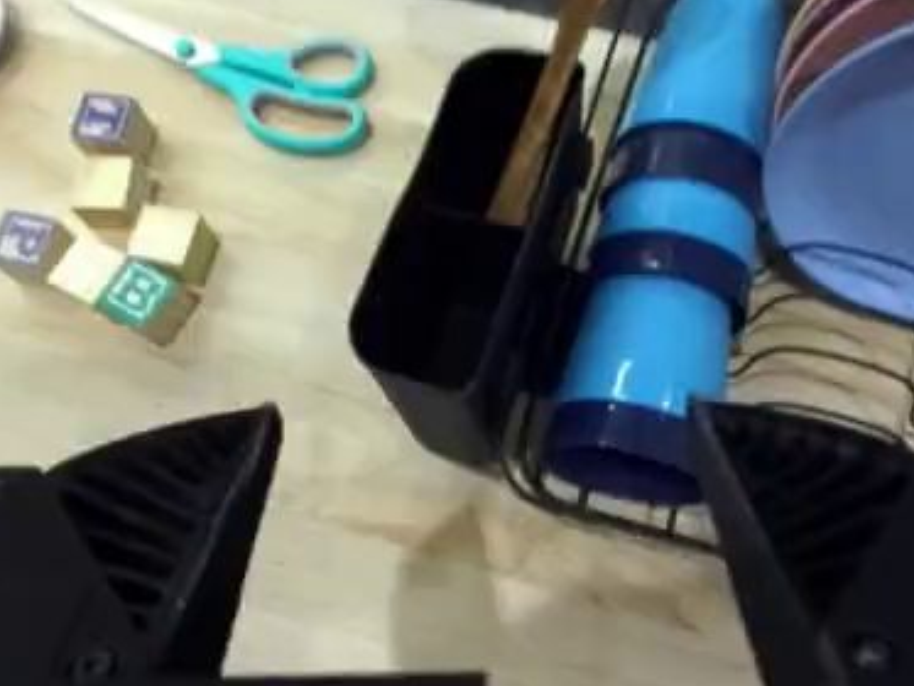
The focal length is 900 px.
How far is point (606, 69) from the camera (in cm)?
51.3
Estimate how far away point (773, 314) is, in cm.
45.9
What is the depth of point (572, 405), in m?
0.360
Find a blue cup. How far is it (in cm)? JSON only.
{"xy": [675, 233], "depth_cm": 37.7}
